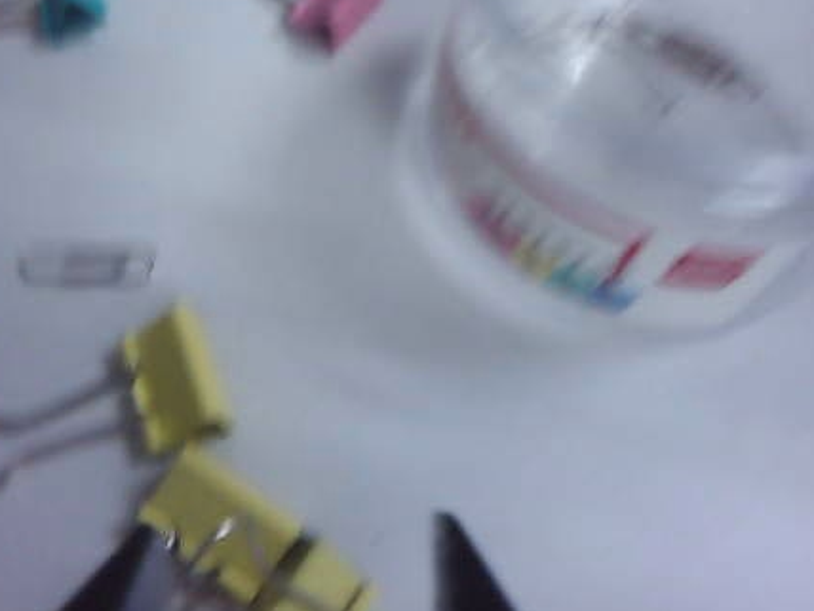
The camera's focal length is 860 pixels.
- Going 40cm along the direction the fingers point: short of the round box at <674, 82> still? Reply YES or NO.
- NO
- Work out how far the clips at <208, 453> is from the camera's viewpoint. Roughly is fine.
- Somewhere near 17cm.
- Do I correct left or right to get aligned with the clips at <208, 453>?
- Left.
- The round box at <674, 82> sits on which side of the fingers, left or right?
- Going by the photo, right.
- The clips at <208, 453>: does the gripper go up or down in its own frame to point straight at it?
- You'd move down.
